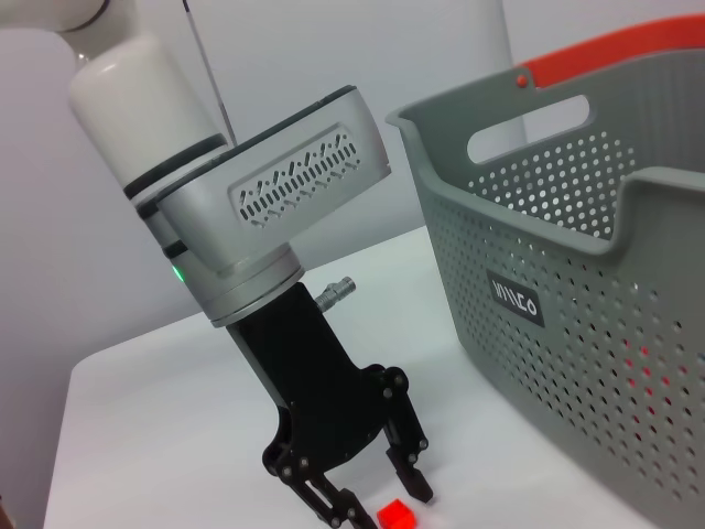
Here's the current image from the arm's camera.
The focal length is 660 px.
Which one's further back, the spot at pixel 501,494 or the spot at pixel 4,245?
the spot at pixel 4,245
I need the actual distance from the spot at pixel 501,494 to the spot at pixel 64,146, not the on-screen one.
589 mm
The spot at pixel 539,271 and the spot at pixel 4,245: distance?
627 mm
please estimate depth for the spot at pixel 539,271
335 mm
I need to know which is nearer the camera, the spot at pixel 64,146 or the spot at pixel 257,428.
the spot at pixel 257,428
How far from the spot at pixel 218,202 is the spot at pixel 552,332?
182 mm
